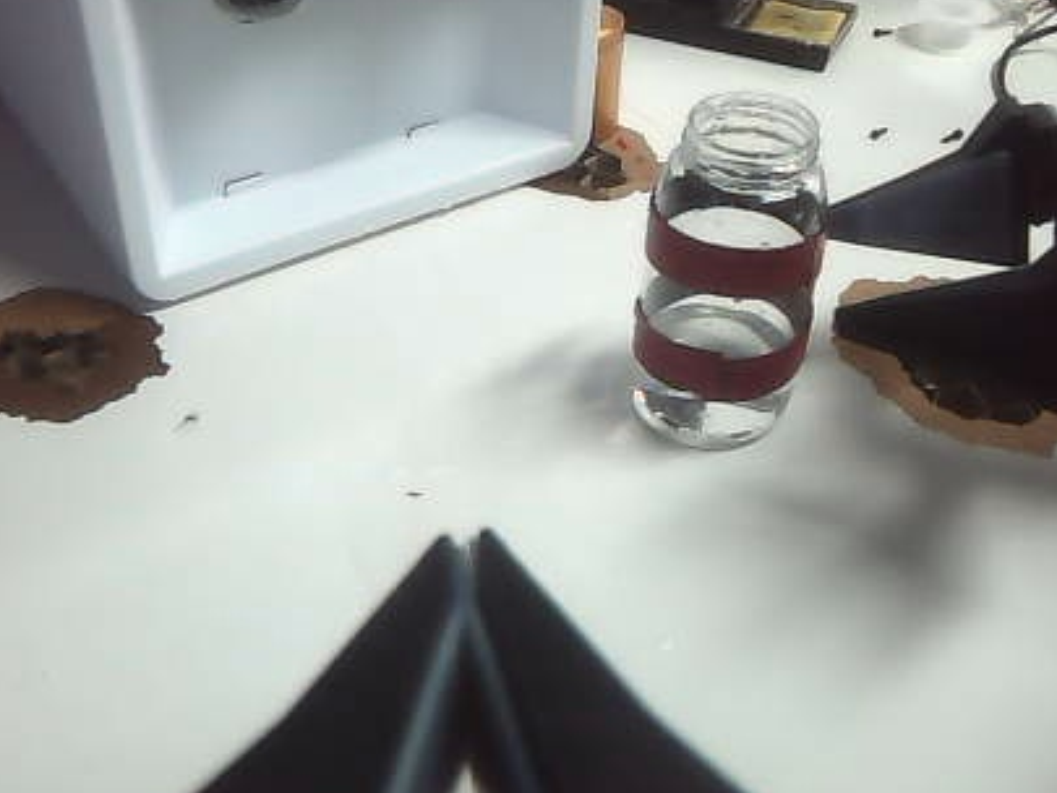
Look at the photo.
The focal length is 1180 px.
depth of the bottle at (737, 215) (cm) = 40.3
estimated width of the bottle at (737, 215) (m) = 0.058
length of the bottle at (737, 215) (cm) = 13.6
